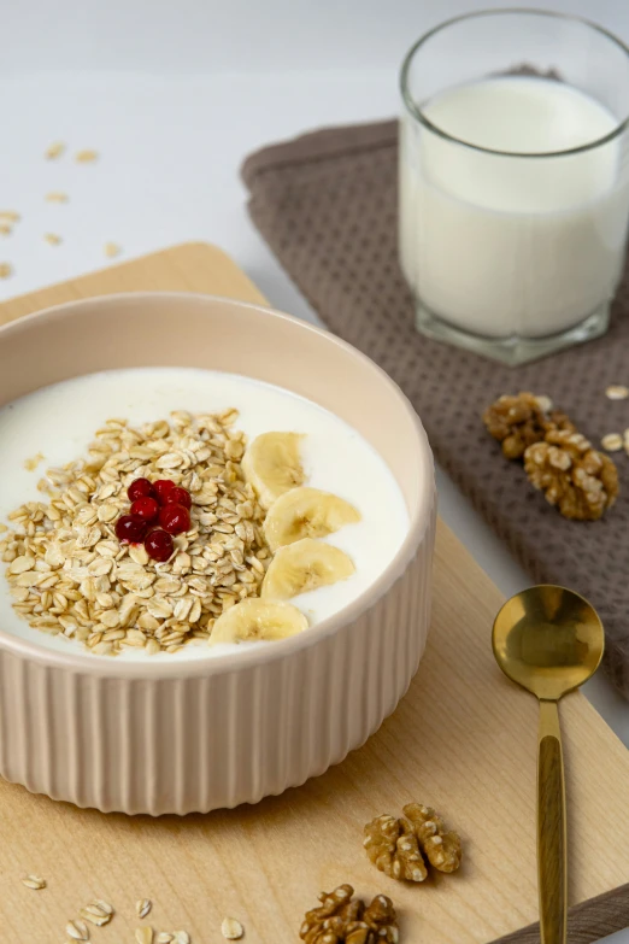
### Which of these is closer to the viewer: the banana slice at (258, 622) or the walnut half at (572, 475)?
banana slice

### Which of these is closer to the viewer: the spot at pixel (115, 339) or the spot at pixel (87, 695)?
spot at pixel (87, 695)

### How far is the spoon bowl at (548, 640) from me, looking through this camera, in mm? Leave out the unit.
671

### Let me know the depth of the red berry cluster. Report lengths in mm. Leave out the unit.
629

